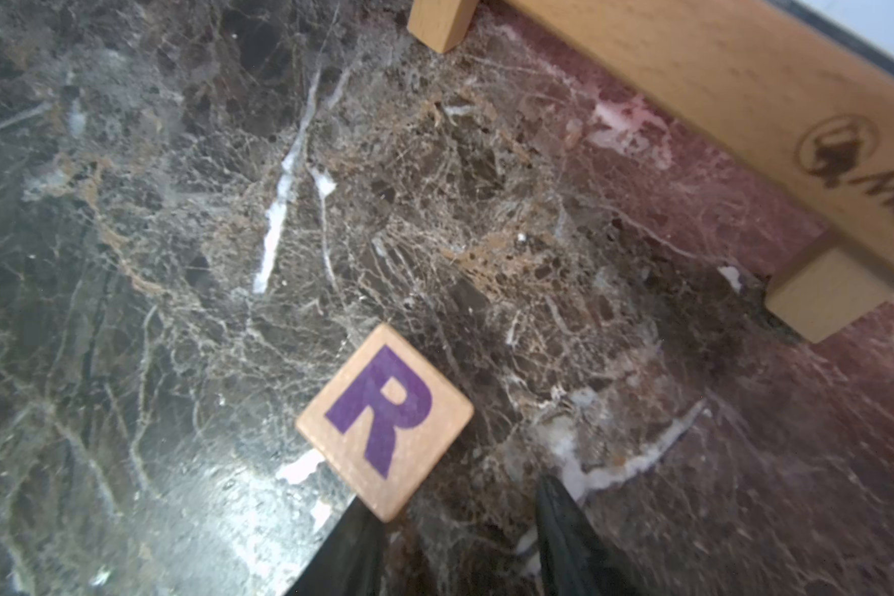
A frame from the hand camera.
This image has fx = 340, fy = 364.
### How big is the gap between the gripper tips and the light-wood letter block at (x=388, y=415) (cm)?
4

